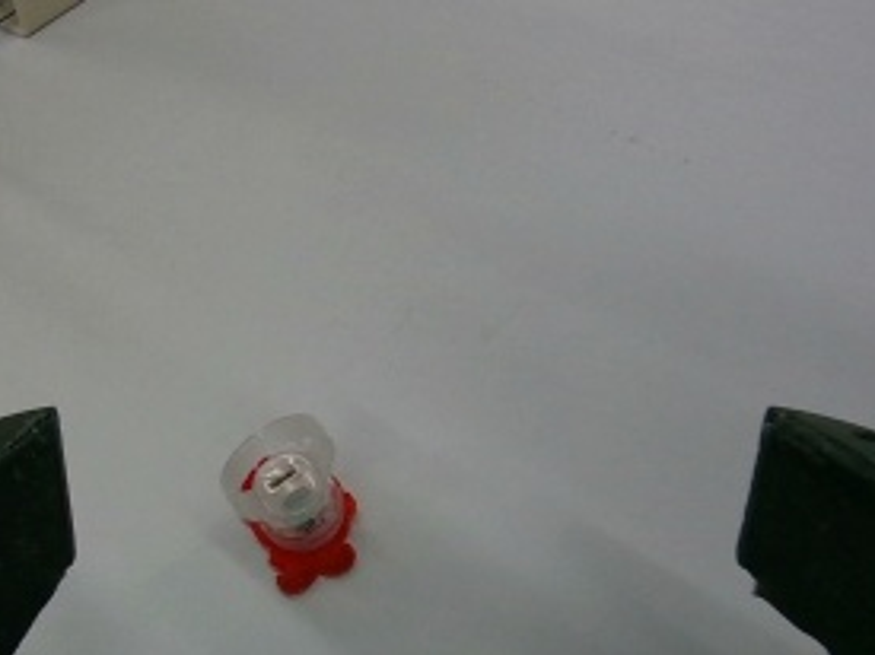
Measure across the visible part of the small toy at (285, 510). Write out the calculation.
True span ≈ 1.8 cm
Edge pixels: (253, 529), (338, 480)
Span in the image = √((338 - 253)² + (529 - 480)²) = 98 px
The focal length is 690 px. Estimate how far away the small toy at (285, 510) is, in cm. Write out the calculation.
Depth = focal length × true span / span in the image = 690 × 1.8 / 98 = 12.7 cm
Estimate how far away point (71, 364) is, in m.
0.16
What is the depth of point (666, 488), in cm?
12.7
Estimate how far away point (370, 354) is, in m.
0.15
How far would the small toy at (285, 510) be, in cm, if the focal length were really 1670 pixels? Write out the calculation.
Depth = focal length × true span / span in the image = 1670 × 1.8 / 98 = 30.7 cm
